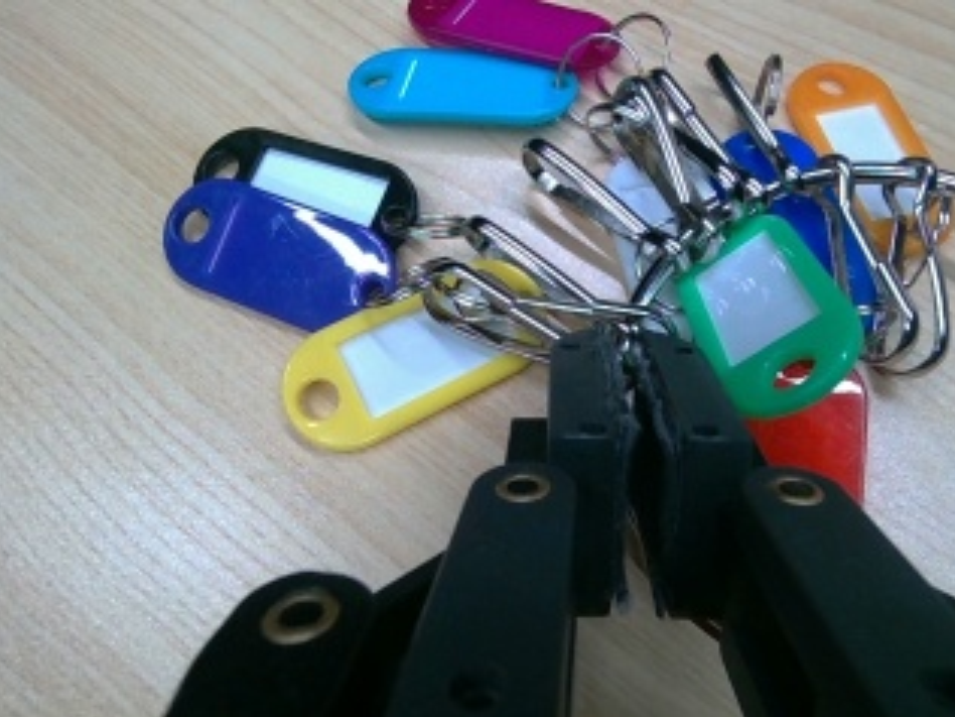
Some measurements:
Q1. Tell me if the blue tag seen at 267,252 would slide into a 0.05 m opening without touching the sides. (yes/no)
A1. yes

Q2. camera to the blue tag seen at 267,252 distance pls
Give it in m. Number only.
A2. 0.121

